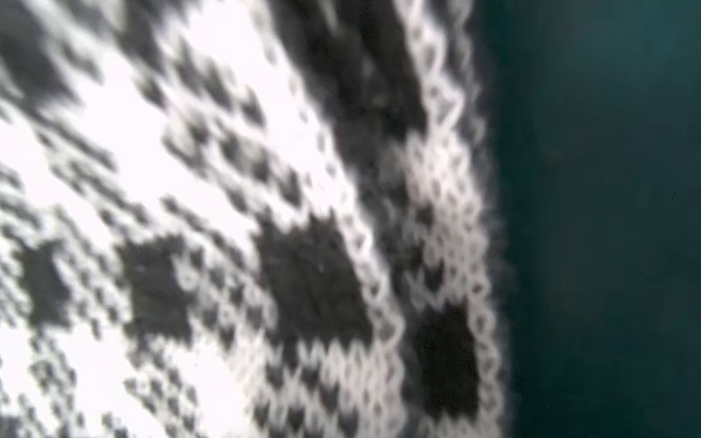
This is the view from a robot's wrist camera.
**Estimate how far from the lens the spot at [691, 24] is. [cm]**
7.3 cm

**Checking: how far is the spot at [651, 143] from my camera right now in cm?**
7.6 cm

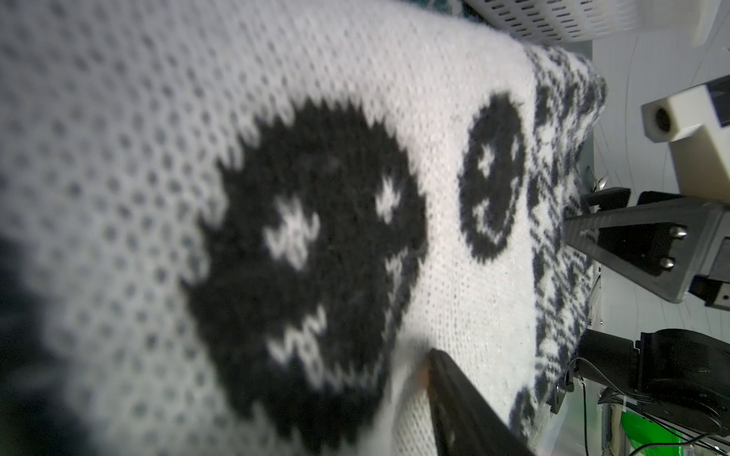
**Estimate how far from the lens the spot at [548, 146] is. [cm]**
15.5 cm

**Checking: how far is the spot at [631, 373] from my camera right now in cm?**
31.9 cm

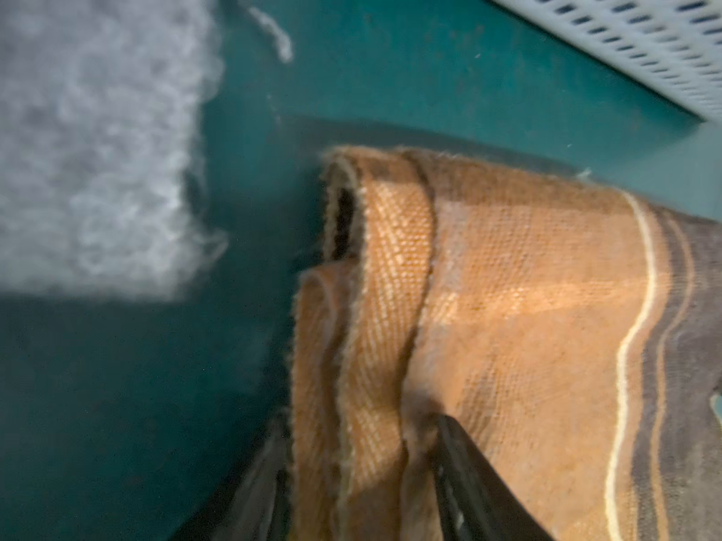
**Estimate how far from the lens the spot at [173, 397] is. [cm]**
8.1 cm

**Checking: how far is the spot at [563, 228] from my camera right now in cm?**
10.2 cm

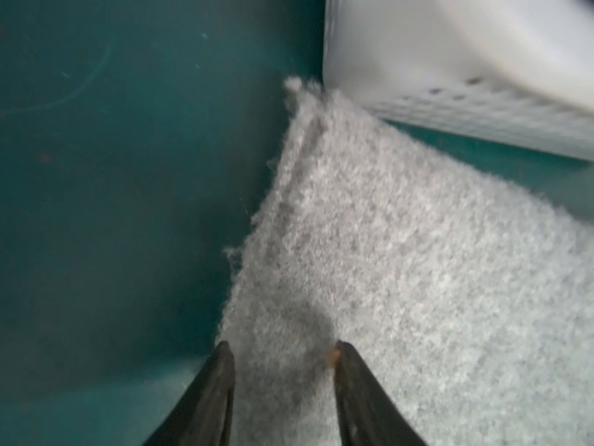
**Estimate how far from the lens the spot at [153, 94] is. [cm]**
10.6 cm

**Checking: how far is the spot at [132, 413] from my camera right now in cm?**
10.7 cm

